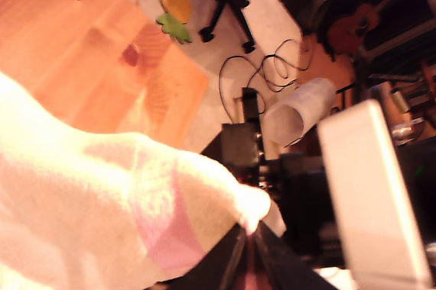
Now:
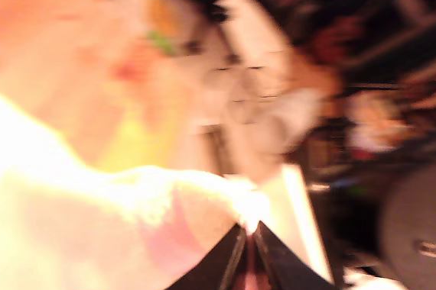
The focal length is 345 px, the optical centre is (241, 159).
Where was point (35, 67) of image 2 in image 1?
[29, 49]
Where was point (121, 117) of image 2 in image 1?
[121, 104]
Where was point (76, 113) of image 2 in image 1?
[72, 99]
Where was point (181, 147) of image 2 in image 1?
[184, 137]
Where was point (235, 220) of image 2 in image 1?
moved
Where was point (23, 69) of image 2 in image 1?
[16, 51]
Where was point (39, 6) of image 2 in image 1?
out of view
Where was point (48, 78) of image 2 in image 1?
[43, 61]
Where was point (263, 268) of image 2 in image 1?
on the gripper
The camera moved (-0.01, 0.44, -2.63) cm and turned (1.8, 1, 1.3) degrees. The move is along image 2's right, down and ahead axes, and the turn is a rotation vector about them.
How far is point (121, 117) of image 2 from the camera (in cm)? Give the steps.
Match in image 1: (121, 104)
Lens distortion: small
With the camera's turn undone = (121, 104) rotated by (-1.8, -1, -1.3) degrees = (114, 118)
Shift in x = 114 - 121 = -7 px, too small to triangulate
Depth ≈ 46.5 cm
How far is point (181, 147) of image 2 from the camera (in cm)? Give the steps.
Match in image 1: (184, 137)
Lens distortion: small
With the camera's turn undone = (184, 137) rotated by (-1.8, -1, -1.3) degrees = (178, 149)
Shift in x = 178 - 181 = -3 px, too small to triangulate
Depth ≈ 52.4 cm
